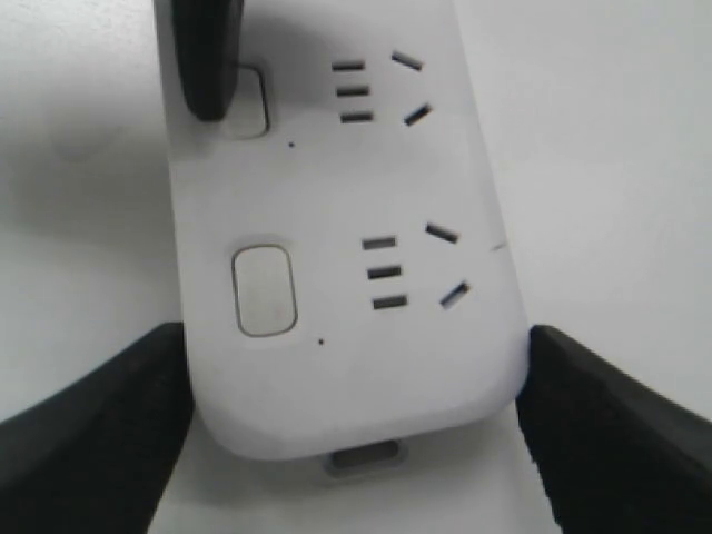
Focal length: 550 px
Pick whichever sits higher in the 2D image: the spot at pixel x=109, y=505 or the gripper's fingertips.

The gripper's fingertips.

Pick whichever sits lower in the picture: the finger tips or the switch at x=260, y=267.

The finger tips.

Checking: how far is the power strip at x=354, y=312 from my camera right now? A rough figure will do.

10 cm.

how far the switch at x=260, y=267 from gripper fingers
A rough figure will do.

4 cm.

